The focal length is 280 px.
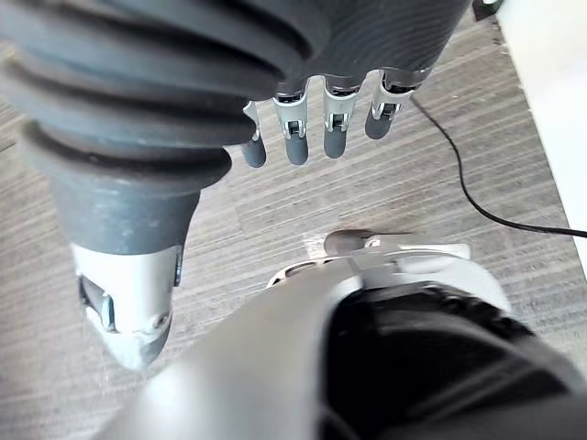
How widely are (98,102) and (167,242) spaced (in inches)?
1.92

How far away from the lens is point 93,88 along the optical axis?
0.061 meters

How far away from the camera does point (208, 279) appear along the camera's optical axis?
0.726 metres

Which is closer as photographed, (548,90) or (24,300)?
(548,90)

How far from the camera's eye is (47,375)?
86.5cm

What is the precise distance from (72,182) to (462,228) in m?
0.665

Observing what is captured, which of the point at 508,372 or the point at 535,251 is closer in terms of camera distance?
the point at 508,372

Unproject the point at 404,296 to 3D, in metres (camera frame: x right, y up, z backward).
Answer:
(0.055, -0.031, -0.130)

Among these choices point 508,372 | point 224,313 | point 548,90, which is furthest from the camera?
point 224,313

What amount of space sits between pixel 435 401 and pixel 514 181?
2.130ft

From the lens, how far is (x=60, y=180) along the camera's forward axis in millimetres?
74

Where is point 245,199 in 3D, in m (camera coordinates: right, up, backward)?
(-0.107, 0.077, -0.698)

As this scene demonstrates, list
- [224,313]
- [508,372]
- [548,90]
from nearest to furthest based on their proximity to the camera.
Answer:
1. [508,372]
2. [548,90]
3. [224,313]

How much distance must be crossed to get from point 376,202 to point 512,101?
330 millimetres

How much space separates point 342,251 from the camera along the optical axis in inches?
24.79

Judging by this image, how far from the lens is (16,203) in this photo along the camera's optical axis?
2.862 ft

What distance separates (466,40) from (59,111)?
0.760 m

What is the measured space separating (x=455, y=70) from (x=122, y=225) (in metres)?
0.718

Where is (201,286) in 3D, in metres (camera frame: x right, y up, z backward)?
(-0.228, -0.149, -0.732)

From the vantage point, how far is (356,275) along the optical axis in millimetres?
138

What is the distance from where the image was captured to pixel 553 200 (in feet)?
1.800

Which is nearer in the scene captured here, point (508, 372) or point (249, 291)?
point (508, 372)

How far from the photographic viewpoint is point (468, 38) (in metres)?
0.575
